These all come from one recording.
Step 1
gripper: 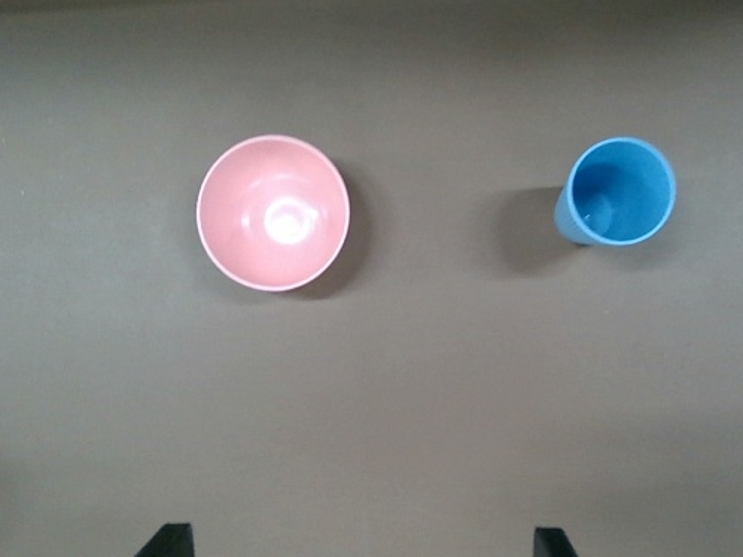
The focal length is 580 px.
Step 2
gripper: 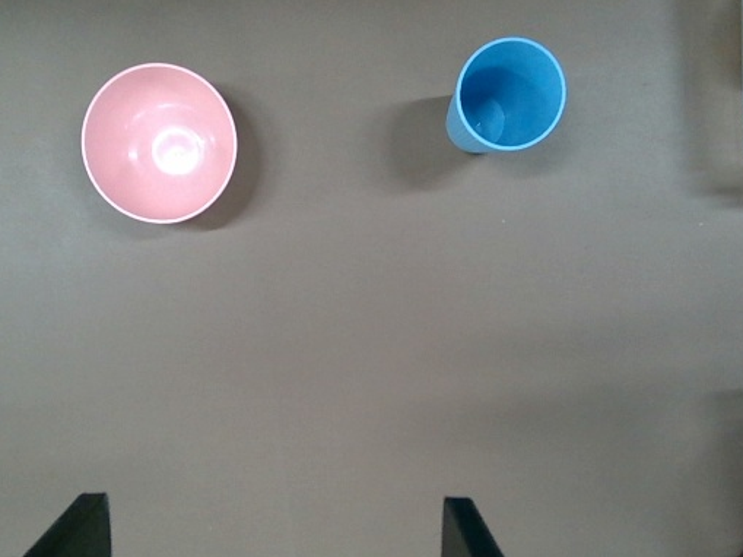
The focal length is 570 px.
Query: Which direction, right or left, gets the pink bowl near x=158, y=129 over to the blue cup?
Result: Right
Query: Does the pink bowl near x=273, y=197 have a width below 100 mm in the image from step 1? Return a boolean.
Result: False
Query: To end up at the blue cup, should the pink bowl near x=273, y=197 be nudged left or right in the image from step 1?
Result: Right
